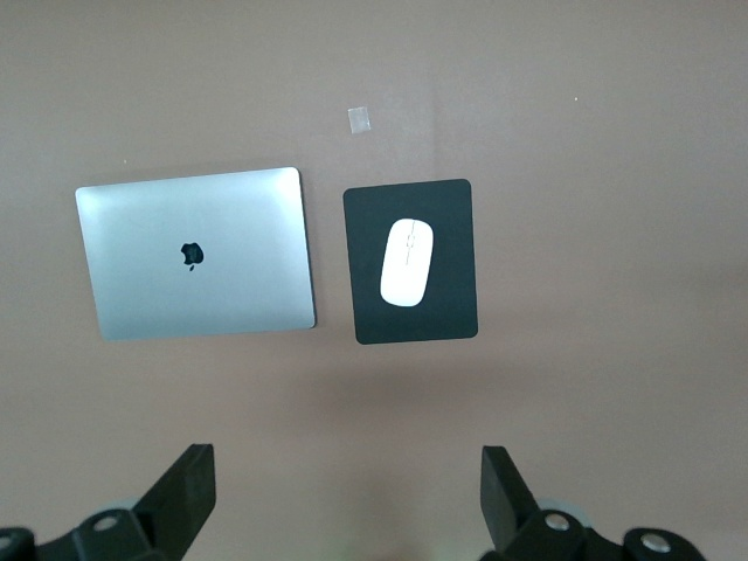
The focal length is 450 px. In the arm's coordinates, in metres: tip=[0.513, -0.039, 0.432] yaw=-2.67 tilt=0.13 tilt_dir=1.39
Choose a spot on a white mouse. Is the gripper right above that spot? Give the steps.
White mouse: pixel (406, 265)
Going straight down, the gripper lands at: (396, 268)
Error right in the image ≈ 0.012 m
Error up in the image ≈ 0.004 m
Image right, in the arm's axes = (cos(yaw), sin(yaw)) = (cos(-2.67), sin(-2.67)) = (-0.891, -0.454)
Image up, in the arm's axes = (-sin(yaw), cos(yaw)) = (0.454, -0.891)
Move = error right · image right + error up · image up = 0.012 · (-0.891, -0.454) + 0.004 · (0.454, -0.891) = (-0.009, -0.009) m
Target = tip + move = (0.513, -0.039) + (-0.009, -0.009) = (0.504, -0.048) m
Length of the move = √((-0.009)² + (-0.009)²) = 0.013 m
Lined up (within 0.02 m)? 0.013 < 0.02, so yes
